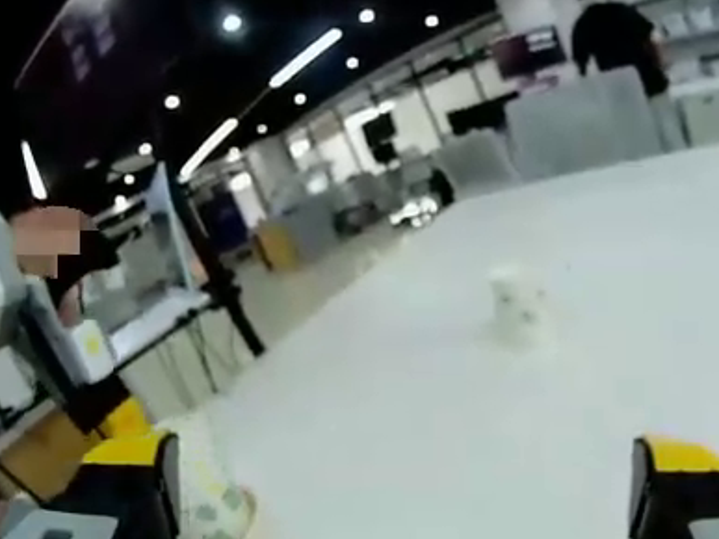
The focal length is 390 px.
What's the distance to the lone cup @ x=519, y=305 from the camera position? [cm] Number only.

37.3

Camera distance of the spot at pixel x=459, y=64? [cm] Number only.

486.3

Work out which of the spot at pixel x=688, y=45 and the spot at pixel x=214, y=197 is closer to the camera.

spot at pixel x=688, y=45

